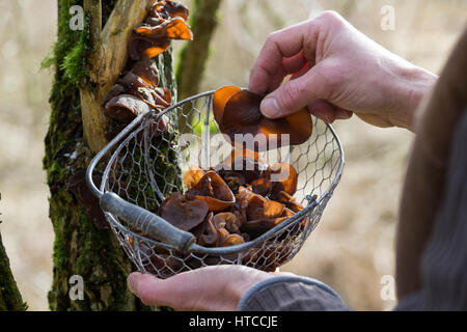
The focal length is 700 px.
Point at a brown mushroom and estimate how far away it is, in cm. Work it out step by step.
Location: (254, 120)
Endpoints: (218, 107), (310, 134)
Apparent span = sqrt((310 - 218)^2 + (134 - 107)^2) = 96 px
Real span ≈ 9.5 cm
Distance = focal length * real span / apparent span = 700 * 9.5 / 96 = 69.3 cm
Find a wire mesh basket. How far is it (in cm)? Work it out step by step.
Location: (164, 172)
Endpoints: (89, 185), (332, 193)
Apparent span = sqrt((332 - 89)^2 + (193 - 185)^2) = 243 px
Real span ≈ 24.0 cm
Distance = focal length * real span / apparent span = 700 * 24.0 / 243 = 69.1 cm
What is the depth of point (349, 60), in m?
0.68
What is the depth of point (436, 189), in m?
0.43
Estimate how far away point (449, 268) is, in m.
0.41
